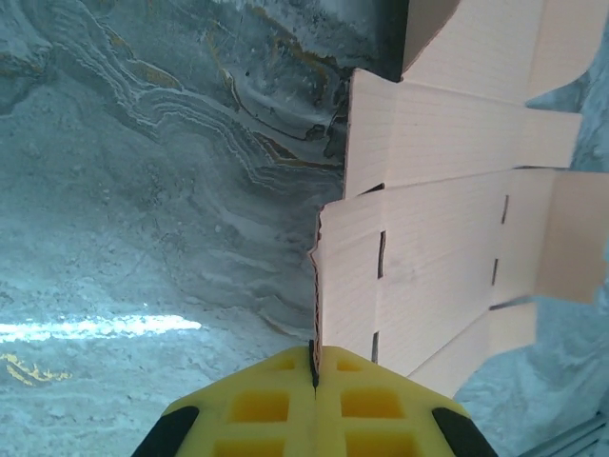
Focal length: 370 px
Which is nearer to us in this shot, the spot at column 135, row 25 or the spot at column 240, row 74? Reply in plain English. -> Between the spot at column 240, row 74 and the spot at column 135, row 25, the nearer to the camera turns out to be the spot at column 135, row 25.
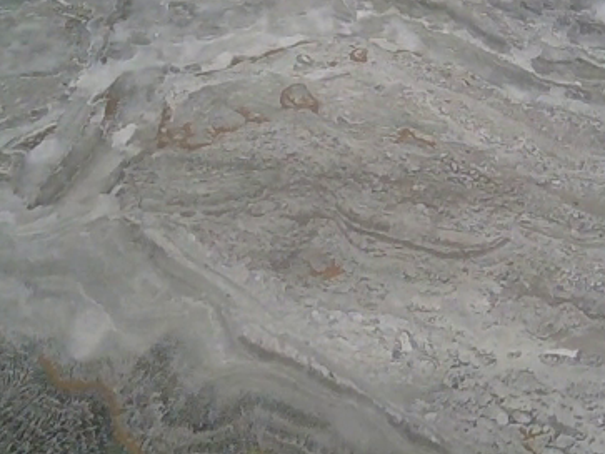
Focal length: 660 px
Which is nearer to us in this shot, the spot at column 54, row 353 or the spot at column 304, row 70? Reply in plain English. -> Between the spot at column 304, row 70 and the spot at column 54, row 353, the nearer to the camera turns out to be the spot at column 54, row 353.
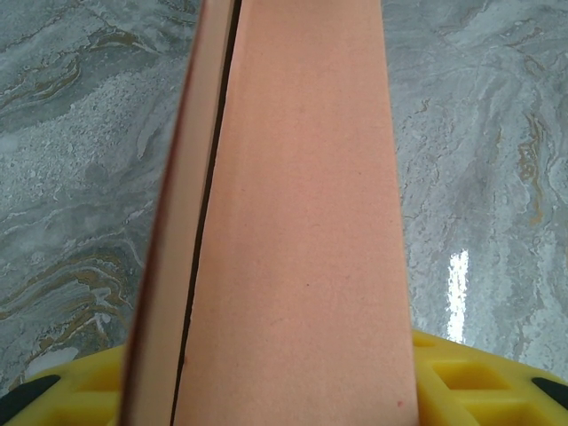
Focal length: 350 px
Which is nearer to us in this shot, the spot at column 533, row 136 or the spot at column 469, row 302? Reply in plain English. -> Between the spot at column 469, row 302 and the spot at column 533, row 136, the nearer to the camera turns out to be the spot at column 469, row 302.
